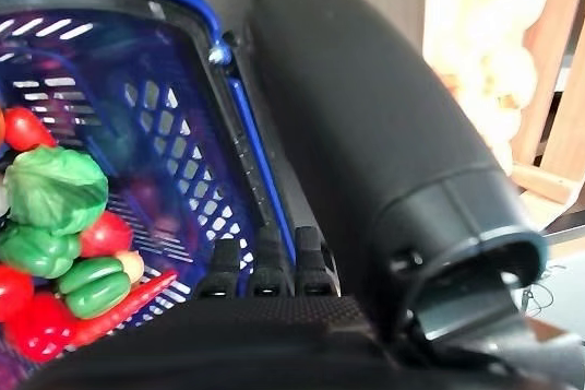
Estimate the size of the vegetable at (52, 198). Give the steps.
True size ≈ 8.6 cm
Opposite edges: (44, 227), (67, 150)
Size in pixels = √((67 - 44)² + (227 - 150)²) = 80 px
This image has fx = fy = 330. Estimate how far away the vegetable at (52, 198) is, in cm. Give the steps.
Depth = focal length · true size / size in pixels = 330 · 8.6 / 80 = 35.5 cm
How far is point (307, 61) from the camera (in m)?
0.072
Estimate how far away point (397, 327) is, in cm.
6.1
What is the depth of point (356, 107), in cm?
6.4
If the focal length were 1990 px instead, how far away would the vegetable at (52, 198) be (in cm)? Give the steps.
Depth = focal length · true size / size in pixels = 1990 · 8.6 / 80 = 213.9 cm
